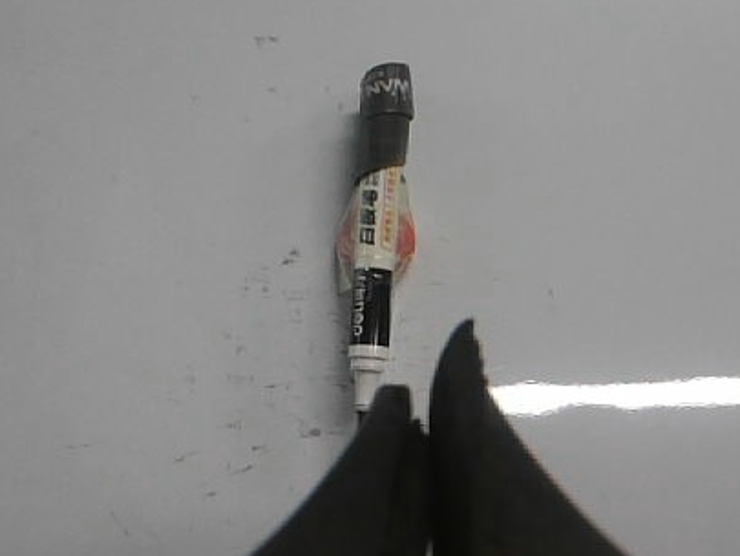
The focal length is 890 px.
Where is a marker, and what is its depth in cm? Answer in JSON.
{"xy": [380, 227], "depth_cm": 32.3}
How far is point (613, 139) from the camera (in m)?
0.36
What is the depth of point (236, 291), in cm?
34.2
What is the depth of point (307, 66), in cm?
36.3
